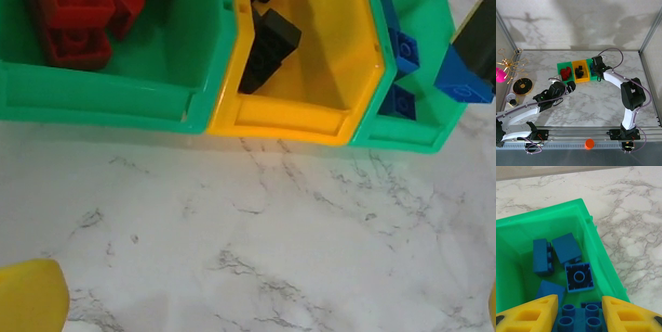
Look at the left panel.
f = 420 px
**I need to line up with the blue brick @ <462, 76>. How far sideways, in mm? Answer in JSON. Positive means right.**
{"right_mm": 124}

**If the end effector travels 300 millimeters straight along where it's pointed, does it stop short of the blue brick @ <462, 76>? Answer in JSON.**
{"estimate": false}

